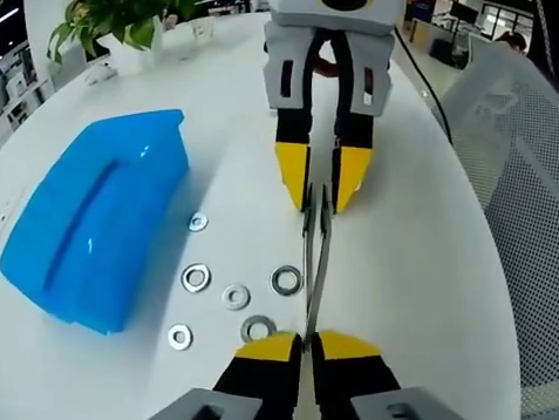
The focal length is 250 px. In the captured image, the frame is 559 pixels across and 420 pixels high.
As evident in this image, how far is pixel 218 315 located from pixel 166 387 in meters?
0.055

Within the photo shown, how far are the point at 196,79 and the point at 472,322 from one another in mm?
471

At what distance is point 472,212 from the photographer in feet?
0.561

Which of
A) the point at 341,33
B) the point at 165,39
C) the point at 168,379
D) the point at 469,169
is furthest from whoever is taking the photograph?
the point at 165,39

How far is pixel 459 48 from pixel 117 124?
5369 mm

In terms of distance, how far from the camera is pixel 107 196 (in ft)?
0.619

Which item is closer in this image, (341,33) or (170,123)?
(341,33)

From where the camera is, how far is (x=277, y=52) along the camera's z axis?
134 mm

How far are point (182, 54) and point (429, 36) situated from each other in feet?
16.403

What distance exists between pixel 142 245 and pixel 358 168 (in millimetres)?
151

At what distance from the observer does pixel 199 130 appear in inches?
9.83

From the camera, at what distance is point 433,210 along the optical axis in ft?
0.570

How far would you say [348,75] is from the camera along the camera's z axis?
0.455 feet

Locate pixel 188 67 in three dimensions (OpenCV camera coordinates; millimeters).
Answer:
(-190, -286, 416)

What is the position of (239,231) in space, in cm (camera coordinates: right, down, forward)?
(-2.7, 1.4, 16.6)

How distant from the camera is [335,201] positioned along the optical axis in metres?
0.161

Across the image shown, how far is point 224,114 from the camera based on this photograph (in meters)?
0.270

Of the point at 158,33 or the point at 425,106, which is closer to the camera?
the point at 425,106

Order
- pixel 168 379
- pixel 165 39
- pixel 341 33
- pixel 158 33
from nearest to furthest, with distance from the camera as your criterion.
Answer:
pixel 168 379
pixel 341 33
pixel 158 33
pixel 165 39

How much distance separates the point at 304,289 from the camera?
0.139 meters

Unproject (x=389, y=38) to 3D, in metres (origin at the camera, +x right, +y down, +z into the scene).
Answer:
(0.068, -0.114, 0.122)

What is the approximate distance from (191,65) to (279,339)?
517 millimetres

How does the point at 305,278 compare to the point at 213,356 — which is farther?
the point at 305,278
